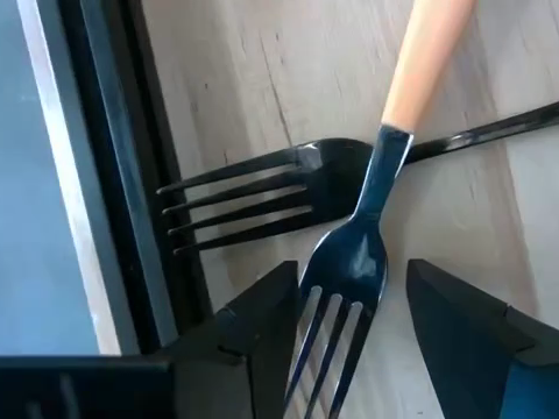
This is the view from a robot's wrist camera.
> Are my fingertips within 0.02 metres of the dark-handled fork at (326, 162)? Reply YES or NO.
NO
